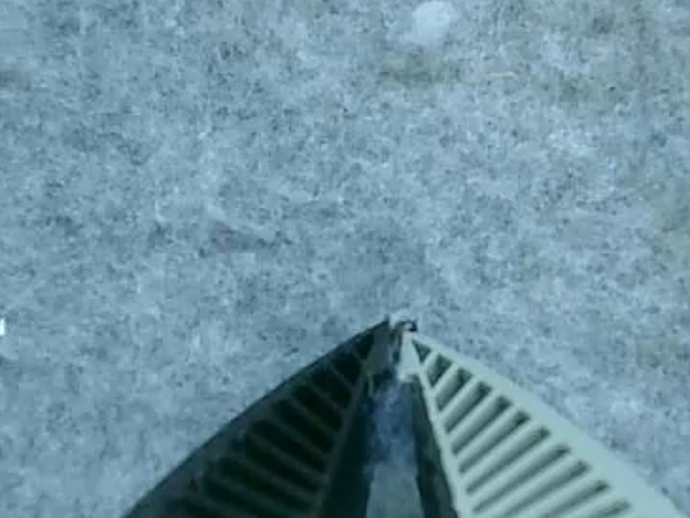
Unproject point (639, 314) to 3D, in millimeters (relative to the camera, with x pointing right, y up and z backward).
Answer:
(45, -9, -126)

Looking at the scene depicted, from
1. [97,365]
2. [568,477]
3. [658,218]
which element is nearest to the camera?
[568,477]

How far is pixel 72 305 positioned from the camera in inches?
5.84

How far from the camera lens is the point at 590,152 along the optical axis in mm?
128

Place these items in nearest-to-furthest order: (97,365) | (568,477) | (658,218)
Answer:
(568,477)
(658,218)
(97,365)

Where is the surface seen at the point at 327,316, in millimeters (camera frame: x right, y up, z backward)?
(-3, -9, -138)

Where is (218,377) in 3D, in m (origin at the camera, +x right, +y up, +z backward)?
(-0.020, -0.019, -0.142)

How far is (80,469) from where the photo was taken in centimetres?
14.8

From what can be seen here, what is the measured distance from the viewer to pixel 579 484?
0.300 ft

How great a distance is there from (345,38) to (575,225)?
47mm

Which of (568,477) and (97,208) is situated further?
(97,208)

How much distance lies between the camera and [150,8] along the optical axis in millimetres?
145

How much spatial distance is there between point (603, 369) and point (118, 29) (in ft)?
0.317

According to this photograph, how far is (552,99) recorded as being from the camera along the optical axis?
12.9 centimetres

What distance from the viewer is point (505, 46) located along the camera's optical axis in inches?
5.15

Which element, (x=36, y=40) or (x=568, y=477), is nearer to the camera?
(x=568, y=477)

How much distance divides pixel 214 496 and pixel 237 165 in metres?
0.061

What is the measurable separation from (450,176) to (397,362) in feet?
0.100

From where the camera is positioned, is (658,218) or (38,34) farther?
(38,34)

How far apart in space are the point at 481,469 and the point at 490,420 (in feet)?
0.034

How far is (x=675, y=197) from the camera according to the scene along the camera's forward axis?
12.5cm

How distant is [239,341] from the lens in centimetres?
14.1
